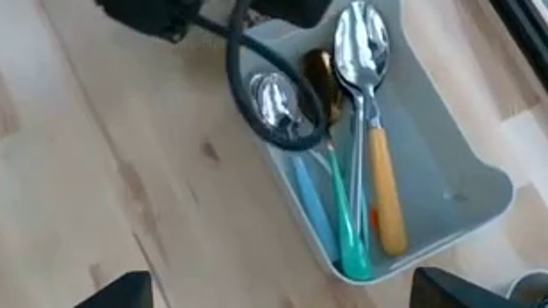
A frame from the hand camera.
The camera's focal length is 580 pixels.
How far from the camera would you say the spot at pixel 374,250 is? In centimetres, please. Format: JSON
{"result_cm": 44.8}
Depth of the spot at pixel 59,161 from the viewer? In centimetres, please. Format: JSON
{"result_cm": 46.3}
Tell me how far into the scene the spot at pixel 193,184 sits, measured from the camera. In centimetres, please. Format: JSON
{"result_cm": 46.5}
what is distance of the spot at pixel 20,127 to the camera
In centimetres, please. Format: JSON
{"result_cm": 46.9}
